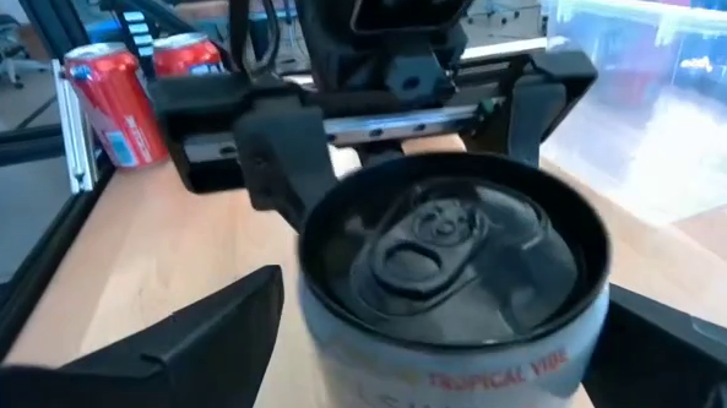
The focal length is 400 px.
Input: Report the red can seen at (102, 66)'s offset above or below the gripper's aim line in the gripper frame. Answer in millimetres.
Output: up: 63 millimetres
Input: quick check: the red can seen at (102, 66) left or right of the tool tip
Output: left
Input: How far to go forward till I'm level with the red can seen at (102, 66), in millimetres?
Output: approx. 315 millimetres
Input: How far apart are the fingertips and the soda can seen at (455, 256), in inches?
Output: approx. 1.1 inches
